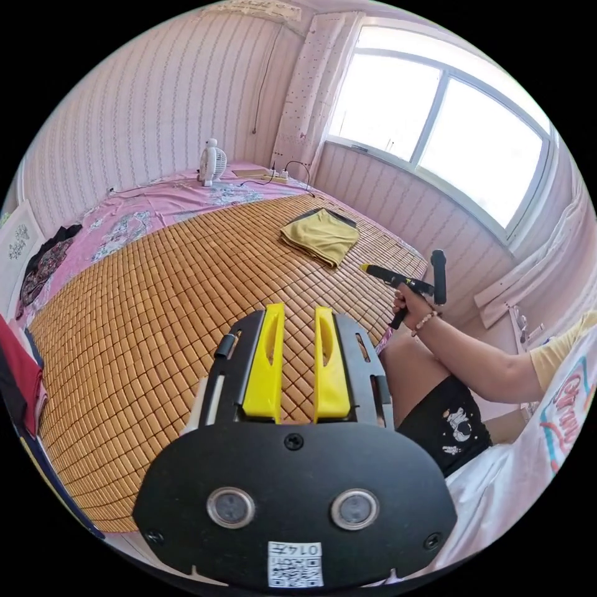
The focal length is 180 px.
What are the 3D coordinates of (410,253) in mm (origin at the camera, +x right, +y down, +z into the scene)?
(764, -353, 1038)

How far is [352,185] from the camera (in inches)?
69.46

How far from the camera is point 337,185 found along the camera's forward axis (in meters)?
1.882

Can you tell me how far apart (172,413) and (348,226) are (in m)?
1.115

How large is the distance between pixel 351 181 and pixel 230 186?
1.418 m

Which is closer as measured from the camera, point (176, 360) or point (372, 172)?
point (176, 360)

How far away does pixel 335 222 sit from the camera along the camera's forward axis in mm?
931

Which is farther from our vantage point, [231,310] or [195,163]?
[195,163]

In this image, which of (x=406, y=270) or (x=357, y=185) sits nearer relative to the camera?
(x=406, y=270)

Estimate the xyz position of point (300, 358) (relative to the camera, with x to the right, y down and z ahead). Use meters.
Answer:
(0.003, 0.149, 0.474)

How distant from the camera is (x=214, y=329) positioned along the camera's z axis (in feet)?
1.550

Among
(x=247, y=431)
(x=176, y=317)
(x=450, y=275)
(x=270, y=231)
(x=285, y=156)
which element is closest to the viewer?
(x=247, y=431)

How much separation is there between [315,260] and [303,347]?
0.406m

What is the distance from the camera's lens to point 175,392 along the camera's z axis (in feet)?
1.125

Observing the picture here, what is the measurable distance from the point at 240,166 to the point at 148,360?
220.3 cm

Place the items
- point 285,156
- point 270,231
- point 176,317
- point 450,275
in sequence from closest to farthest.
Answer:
1. point 176,317
2. point 270,231
3. point 450,275
4. point 285,156

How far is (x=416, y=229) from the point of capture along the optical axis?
154.0 centimetres

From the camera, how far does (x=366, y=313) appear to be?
0.626 meters

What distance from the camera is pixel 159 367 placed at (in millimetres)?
365

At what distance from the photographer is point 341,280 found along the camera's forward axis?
707 mm

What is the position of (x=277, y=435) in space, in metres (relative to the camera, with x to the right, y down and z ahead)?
(-0.008, 0.043, 0.049)

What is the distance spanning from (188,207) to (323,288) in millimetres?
995

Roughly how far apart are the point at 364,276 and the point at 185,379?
2.522 feet
